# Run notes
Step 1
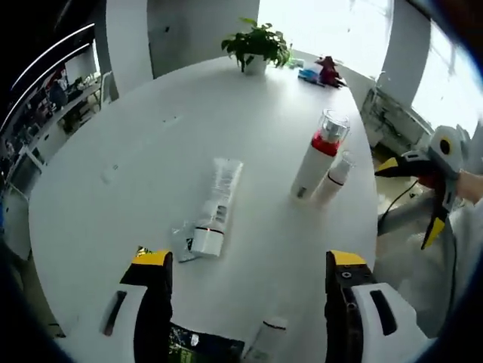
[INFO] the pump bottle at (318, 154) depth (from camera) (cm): 18.8
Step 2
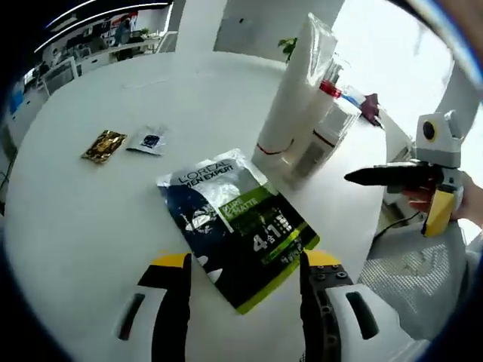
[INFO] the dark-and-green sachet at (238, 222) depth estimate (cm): 15.2
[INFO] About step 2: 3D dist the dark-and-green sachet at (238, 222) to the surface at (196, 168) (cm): 8.0
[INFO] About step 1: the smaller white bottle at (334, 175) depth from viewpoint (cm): 20.0
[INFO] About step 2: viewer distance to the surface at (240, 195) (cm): 17.2
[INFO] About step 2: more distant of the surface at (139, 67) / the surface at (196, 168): surface at (139, 67)
